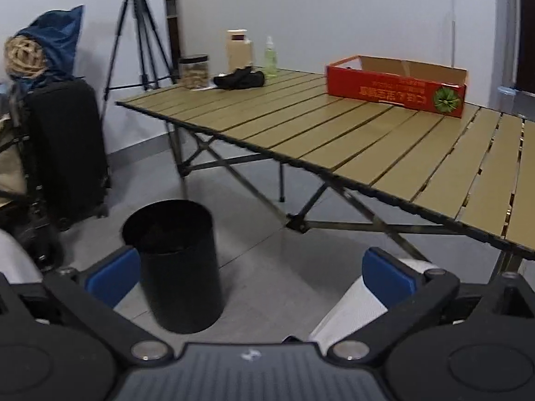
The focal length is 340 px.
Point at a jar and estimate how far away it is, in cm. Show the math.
Position in the image: (194, 70)
Opposite edges: (180, 72), (209, 71)
Size in the image = √((209 − 180)² + (72 − 71)²) = 29 px
True size ≈ 8.1 cm
Depth = focal length × true size ÷ size in the image = 340 × 8.1 ÷ 29 = 95.0 cm
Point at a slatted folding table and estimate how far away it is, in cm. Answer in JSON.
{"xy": [389, 134], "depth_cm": 56.0}
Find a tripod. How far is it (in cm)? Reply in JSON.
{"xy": [139, 21], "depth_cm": 125.5}
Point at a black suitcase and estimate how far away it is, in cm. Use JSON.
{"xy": [67, 134], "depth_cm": 109.6}
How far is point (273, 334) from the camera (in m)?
0.771
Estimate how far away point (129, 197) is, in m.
1.418
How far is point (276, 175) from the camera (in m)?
1.497
